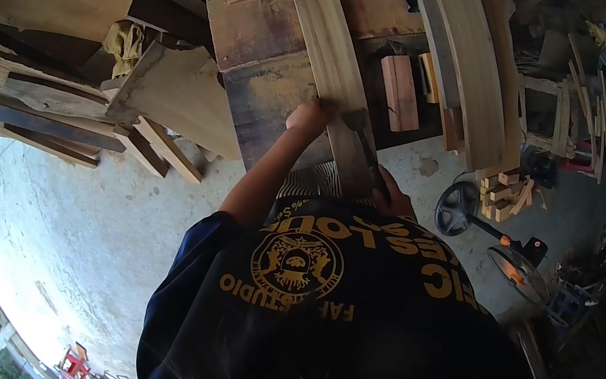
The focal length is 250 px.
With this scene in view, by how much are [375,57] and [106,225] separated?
1918 mm

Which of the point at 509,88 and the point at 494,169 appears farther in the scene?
the point at 494,169

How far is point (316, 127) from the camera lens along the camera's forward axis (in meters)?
0.486

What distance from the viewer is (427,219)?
1.540m

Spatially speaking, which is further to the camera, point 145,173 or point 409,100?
point 145,173

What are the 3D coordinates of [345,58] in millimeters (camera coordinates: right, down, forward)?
(93, -288, 497)

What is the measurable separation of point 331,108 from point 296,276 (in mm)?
419

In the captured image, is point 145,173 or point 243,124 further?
point 145,173

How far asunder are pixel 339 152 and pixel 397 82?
0.706 ft

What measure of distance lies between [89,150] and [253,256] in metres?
1.670

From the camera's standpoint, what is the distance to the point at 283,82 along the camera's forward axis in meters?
0.542

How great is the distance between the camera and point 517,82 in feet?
1.760

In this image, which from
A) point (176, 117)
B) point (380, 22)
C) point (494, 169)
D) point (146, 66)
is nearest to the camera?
point (380, 22)

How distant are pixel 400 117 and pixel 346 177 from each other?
0.191m

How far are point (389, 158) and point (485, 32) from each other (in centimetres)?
101.2

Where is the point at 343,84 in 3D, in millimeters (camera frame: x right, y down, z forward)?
(88, -230, 519)

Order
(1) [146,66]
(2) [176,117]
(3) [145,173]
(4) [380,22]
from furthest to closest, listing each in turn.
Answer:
(3) [145,173] > (2) [176,117] > (1) [146,66] > (4) [380,22]

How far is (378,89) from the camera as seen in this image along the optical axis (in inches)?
22.07

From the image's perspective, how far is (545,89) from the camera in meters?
0.943

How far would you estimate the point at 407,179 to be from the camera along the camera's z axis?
144.2cm

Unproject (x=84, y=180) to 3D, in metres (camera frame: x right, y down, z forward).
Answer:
(-1.553, -0.024, 1.296)

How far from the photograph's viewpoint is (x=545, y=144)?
43.69 inches

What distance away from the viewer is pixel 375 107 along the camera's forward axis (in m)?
0.573
